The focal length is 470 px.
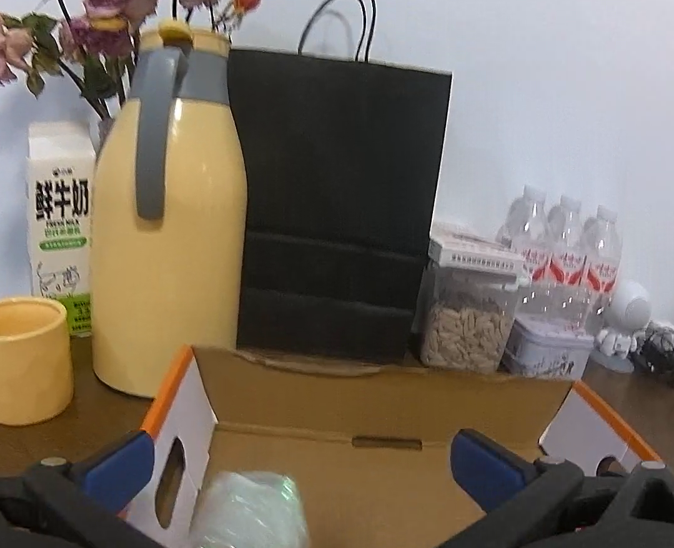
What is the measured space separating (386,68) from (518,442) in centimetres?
38.6

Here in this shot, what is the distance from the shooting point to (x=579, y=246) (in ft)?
1.961

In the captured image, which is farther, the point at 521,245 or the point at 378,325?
the point at 521,245

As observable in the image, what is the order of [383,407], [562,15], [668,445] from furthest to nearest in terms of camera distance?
[562,15], [668,445], [383,407]

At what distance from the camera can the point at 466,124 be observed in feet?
1.903

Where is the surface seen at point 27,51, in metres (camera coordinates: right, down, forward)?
(-0.292, -0.227, 0.343)

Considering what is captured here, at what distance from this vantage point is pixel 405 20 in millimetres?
541

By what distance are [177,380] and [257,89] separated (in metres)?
0.324

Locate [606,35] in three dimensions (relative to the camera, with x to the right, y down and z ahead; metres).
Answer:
(0.407, -0.366, 0.549)

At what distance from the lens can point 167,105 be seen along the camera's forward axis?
0.281 m

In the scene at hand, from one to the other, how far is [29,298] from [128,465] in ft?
1.042

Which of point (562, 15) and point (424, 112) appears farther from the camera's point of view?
point (562, 15)

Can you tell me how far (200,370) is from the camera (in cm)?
32.8

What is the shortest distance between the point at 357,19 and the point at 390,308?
36.8cm

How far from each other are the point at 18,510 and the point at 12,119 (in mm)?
675

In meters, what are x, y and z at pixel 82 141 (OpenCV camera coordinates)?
(-0.261, -0.144, 0.421)

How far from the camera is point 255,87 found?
0.462 m

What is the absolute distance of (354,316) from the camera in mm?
509

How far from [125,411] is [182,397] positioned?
4.07 inches

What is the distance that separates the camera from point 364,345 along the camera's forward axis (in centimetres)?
51.7

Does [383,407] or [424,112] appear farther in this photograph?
[424,112]

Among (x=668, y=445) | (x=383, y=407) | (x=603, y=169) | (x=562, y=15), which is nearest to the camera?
(x=383, y=407)

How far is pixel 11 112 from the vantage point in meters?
0.530
